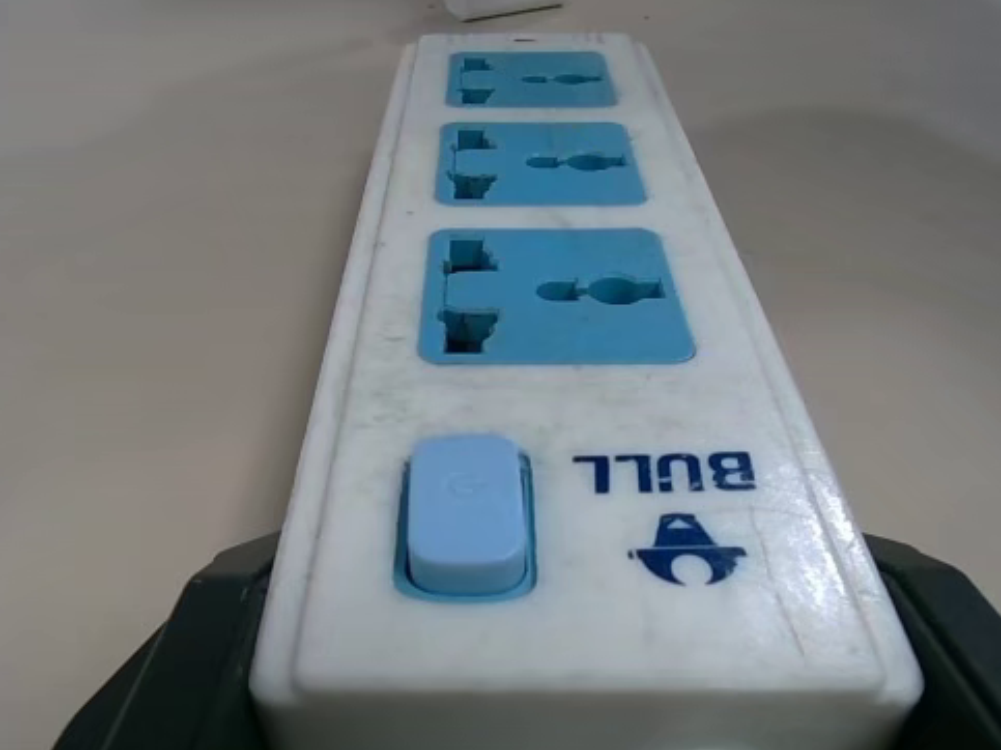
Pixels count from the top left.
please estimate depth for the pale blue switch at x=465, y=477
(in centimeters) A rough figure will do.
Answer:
Around 8 centimeters
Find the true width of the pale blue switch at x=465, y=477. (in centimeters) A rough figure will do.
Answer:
Around 1 centimeter
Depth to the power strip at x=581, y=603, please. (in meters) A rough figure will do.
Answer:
Around 0.07 meters
